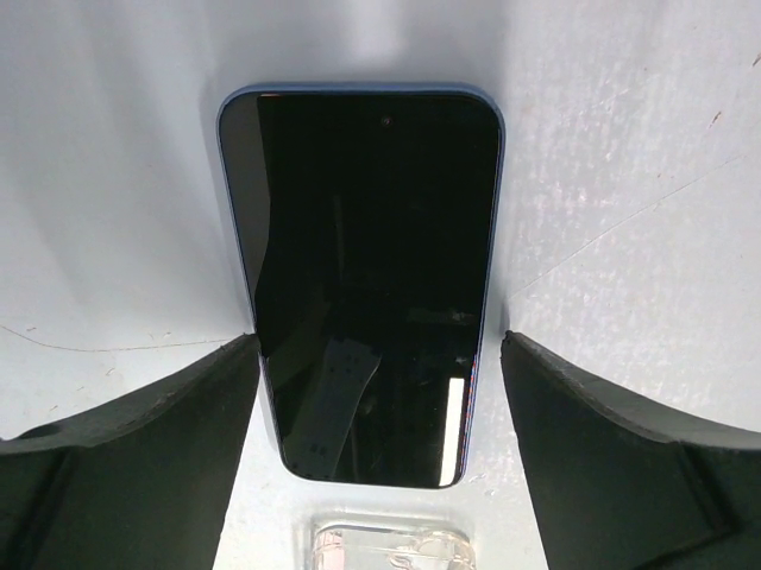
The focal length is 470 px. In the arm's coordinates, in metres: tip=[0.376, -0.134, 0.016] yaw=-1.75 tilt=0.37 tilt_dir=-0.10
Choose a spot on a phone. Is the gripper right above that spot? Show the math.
Phone: at (369, 285)
Spot straight below the gripper: (378, 343)
Gap right in the image ≈ -0.001 m
Gap up in the image ≈ 0.023 m
Image right, in the arm's axes = (cos(yaw), sin(yaw)) = (cos(-1.75), sin(-1.75)) = (-0.178, -0.984)
Image up, in the arm's axes = (-sin(yaw), cos(yaw)) = (0.984, -0.178)
Move = gap right × image right + gap up × image up = -0.001 × (-0.178, -0.984) + 0.023 × (0.984, -0.178) = (0.023, -0.003) m
New position = tip + move = (0.376, -0.134) + (0.023, -0.003) = (0.399, -0.137) m
Length of the move = √(0.023² + (-0.003)²) = 0.023 m
Lined up (within 0.02 m)? 0.023 ≥ 0.02, so no
